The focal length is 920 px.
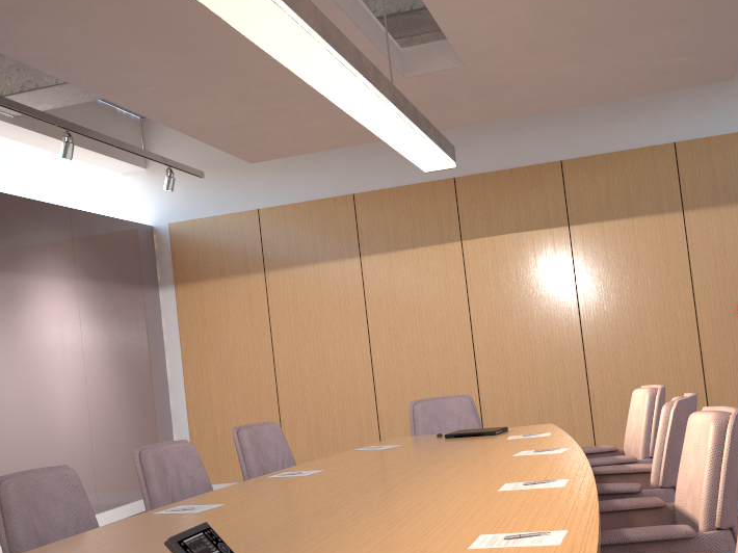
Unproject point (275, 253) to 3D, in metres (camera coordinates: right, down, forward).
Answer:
(-1.00, -0.25, 9.96)

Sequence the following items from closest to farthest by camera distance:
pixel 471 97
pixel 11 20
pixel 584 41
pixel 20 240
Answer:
pixel 11 20, pixel 584 41, pixel 471 97, pixel 20 240

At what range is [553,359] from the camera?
29.7 ft

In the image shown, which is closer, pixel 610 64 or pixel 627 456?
pixel 627 456

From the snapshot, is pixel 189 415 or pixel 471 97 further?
pixel 189 415

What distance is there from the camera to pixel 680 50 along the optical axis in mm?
6181

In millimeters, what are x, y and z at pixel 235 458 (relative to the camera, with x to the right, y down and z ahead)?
(-1445, 1976, 9945)

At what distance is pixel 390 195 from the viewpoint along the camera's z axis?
963 cm

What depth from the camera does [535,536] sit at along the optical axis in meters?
2.31

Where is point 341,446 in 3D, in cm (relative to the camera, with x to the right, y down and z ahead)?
(-29, 178, 961)

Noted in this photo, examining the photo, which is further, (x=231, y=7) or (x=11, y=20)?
(x=11, y=20)

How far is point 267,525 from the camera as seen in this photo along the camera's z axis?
2.99m

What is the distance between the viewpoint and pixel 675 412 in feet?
12.3

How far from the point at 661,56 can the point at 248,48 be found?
284 cm

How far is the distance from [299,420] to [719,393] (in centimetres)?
424

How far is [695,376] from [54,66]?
6299 millimetres

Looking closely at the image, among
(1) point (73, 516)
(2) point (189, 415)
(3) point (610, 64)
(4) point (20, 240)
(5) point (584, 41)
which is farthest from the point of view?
(2) point (189, 415)

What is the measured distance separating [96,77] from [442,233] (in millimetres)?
4619

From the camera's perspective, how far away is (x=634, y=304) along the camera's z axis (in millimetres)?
8863

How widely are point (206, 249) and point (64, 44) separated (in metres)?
5.29

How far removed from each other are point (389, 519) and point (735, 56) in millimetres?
4954

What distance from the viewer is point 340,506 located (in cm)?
321

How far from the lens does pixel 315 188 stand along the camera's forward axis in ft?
32.4
